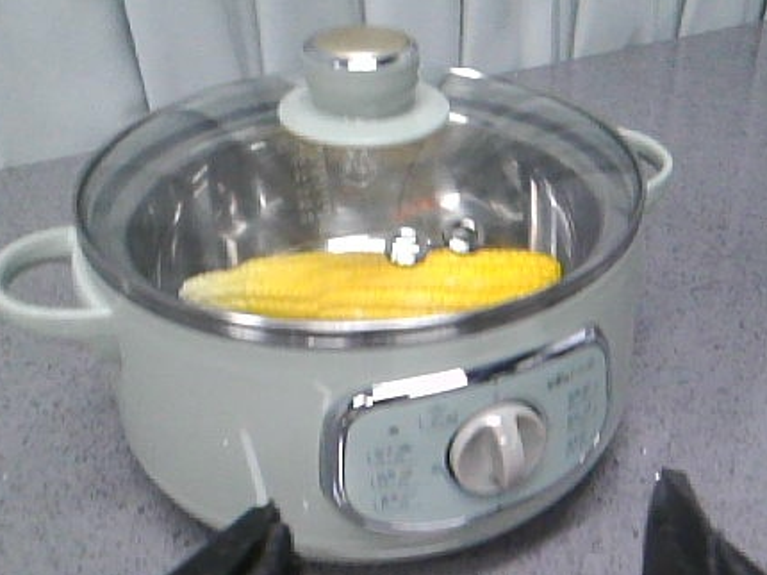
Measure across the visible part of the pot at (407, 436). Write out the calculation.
Physical span ≈ 24.4 cm
Edge pixels: (78, 183), (621, 411)
Apparent span = sqrt((621 - 78)^2 + (411 - 183)^2) = 589 px
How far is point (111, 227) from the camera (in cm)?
34.5
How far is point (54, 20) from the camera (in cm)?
62.8
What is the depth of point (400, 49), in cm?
34.0
